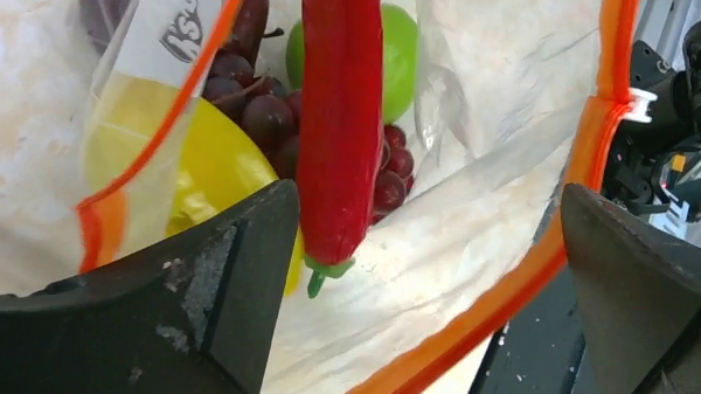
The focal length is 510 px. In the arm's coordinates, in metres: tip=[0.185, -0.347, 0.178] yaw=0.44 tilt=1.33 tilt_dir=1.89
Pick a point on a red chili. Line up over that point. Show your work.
Red chili: at (337, 62)
Spot straight below the gripper: (297, 274)
Offset right in the picture ≈ -0.029 m (as if seen from straight overhead; perspective puts the point's pixel right of the landing spot)
Offset up in the picture ≈ 0.042 m
Picture right, in the arm's axes = (cos(yaw), sin(yaw)) = (cos(0.44), sin(0.44)) = (0.905, 0.426)
Picture up, in the arm's axes = (-sin(yaw), cos(yaw)) = (-0.426, 0.905)
Move = offset right · picture right + offset up · picture up = -0.029 · (0.905, 0.426) + 0.042 · (-0.426, 0.905) = (-0.044, 0.026) m
Goal = tip + move = (0.185, -0.347) + (-0.044, 0.026) = (0.141, -0.321) m
Length of the move = √((-0.044)² + 0.026²) = 0.051 m
Lined up to begin with (within 0.02 m)? 0.051 ≥ 0.02, so no
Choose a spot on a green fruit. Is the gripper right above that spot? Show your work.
Green fruit: at (398, 56)
Spot straight below the gripper: (297, 274)
Offset right in the picture ≈ 0.029 m
Offset up in the picture ≈ 0.113 m
Picture right, in the arm's axes = (cos(yaw), sin(yaw)) = (cos(0.44), sin(0.44)) = (0.905, 0.426)
Picture up, in the arm's axes = (-sin(yaw), cos(yaw)) = (-0.426, 0.905)
Move = offset right · picture right + offset up · picture up = 0.029 · (0.905, 0.426) + 0.113 · (-0.426, 0.905) = (-0.022, 0.115) m
Goal = tip + move = (0.185, -0.347) + (-0.022, 0.115) = (0.163, -0.232) m
Length of the move = √((-0.022)² + 0.115²) = 0.117 m
Lined up (within 0.02 m)? 0.117 ≥ 0.02, so no
